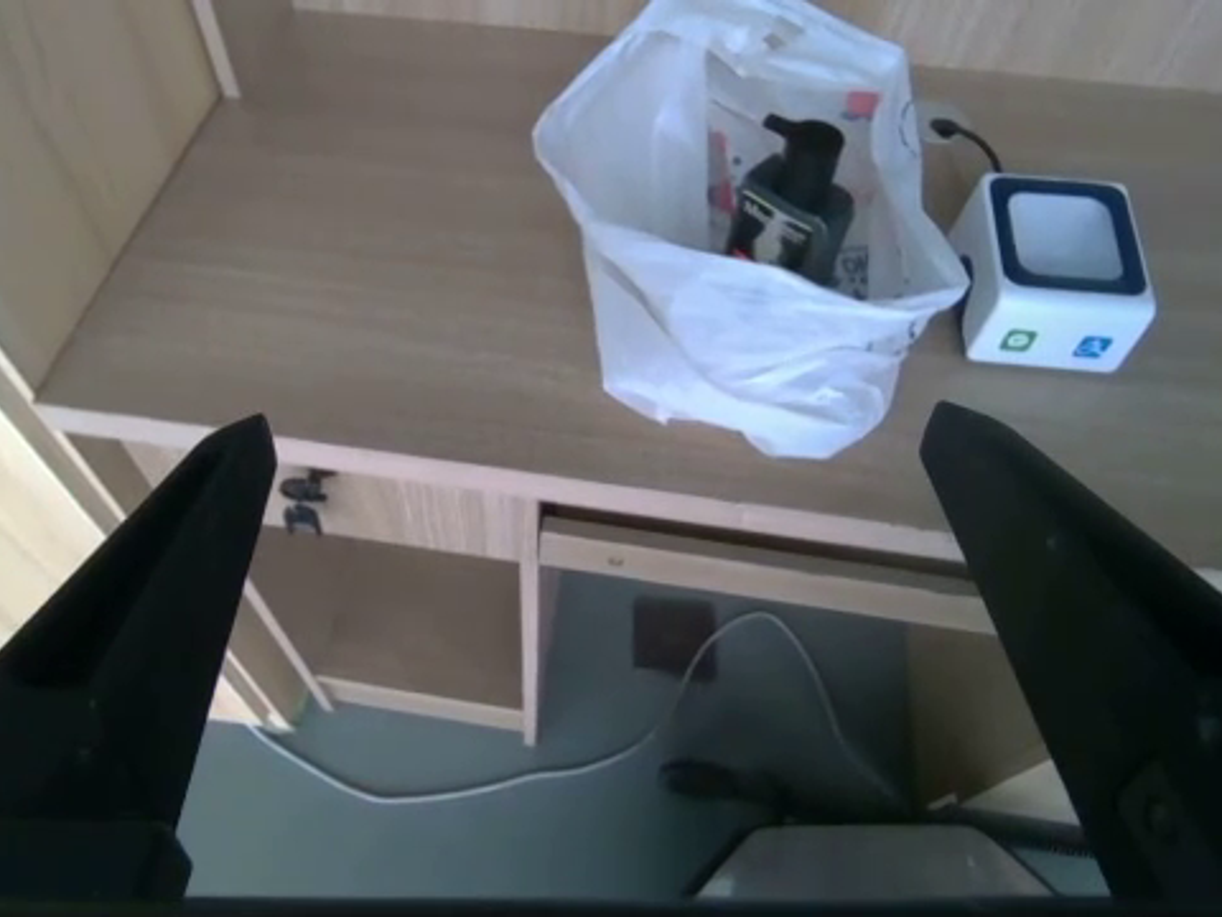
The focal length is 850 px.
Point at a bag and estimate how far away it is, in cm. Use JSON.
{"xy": [747, 332], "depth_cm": 44.5}
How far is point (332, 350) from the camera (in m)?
0.540
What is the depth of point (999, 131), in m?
0.671
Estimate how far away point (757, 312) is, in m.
0.439
